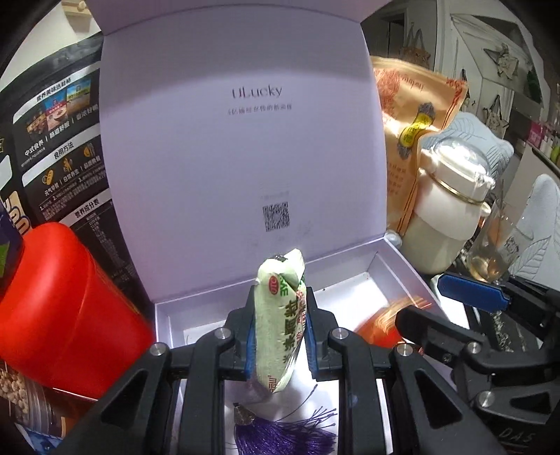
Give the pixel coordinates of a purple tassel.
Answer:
(283, 434)

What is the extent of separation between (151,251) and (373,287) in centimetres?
21.8

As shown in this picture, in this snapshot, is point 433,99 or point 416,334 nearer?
point 416,334

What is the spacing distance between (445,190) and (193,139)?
22.2 cm

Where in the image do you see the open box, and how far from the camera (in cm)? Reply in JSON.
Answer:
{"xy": [402, 276], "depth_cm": 18.1}

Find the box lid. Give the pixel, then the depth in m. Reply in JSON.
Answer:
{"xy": [241, 147], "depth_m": 0.129}

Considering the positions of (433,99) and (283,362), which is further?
(433,99)

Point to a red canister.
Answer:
(66, 304)

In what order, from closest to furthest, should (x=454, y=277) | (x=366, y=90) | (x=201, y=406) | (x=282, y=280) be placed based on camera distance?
(x=201, y=406) < (x=282, y=280) < (x=454, y=277) < (x=366, y=90)

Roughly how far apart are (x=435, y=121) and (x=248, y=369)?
0.741 ft

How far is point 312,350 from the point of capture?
7.3 cm

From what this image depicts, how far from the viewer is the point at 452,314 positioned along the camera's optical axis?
0.17 meters

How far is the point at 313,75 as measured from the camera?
12.5 centimetres

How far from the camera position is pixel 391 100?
165 mm

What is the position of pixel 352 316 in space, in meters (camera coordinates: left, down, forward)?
(-0.073, 0.079, 0.195)

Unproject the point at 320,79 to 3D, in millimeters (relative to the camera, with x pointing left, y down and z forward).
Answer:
(-31, -117, 127)

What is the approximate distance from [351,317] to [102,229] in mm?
235

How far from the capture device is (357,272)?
0.22 meters

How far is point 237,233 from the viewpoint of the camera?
0.15 meters

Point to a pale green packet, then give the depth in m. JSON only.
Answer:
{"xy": [280, 315], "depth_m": 0.079}

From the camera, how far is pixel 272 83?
0.12 meters

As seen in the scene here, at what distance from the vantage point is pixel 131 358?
97 mm
